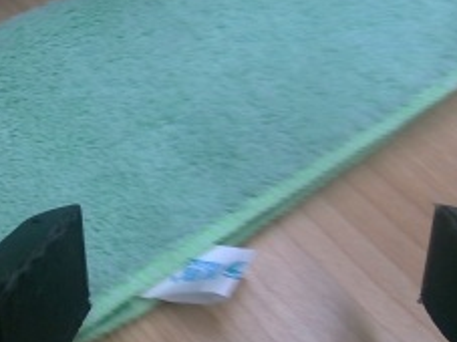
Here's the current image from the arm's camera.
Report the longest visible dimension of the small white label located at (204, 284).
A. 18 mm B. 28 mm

B.

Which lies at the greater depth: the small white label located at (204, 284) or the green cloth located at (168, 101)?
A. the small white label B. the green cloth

B.

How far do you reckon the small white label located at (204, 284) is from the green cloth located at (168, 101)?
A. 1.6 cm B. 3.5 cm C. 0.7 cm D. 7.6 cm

D.

